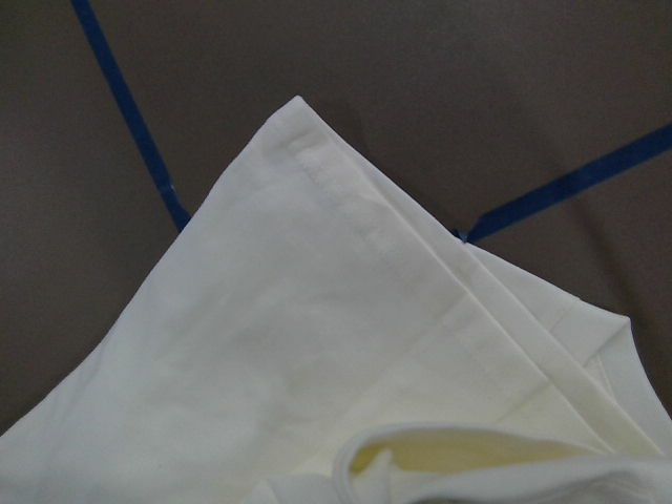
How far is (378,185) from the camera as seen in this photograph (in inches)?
8.93

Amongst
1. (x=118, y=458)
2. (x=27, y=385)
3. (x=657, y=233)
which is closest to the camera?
(x=657, y=233)

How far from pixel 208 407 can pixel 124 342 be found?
0.194 ft

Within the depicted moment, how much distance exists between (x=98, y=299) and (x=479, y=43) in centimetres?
24.0

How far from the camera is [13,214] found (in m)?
0.286

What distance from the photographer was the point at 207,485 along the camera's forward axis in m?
0.253

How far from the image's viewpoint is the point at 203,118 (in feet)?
0.841

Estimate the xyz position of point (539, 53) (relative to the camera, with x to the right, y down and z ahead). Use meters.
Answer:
(0.090, -0.088, 0.217)

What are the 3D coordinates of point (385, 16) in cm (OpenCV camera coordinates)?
(2.3, -11.2, 23.2)

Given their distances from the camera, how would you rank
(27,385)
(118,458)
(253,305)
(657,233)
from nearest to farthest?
(657,233)
(253,305)
(118,458)
(27,385)

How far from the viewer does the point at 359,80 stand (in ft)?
0.774

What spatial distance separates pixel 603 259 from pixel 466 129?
84 millimetres

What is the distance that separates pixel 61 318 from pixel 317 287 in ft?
0.516

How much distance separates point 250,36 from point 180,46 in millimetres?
40

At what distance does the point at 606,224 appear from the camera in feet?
0.698

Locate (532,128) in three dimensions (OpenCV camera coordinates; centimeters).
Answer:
(8.8, -5.5, 21.8)

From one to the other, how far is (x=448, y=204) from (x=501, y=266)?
1.45 inches

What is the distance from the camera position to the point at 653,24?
20.6cm

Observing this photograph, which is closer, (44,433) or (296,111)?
(296,111)

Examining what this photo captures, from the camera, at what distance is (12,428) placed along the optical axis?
11.24 inches

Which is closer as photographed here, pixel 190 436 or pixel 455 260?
pixel 455 260

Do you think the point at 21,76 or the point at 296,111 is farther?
the point at 21,76

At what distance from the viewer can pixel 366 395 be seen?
9.24 inches
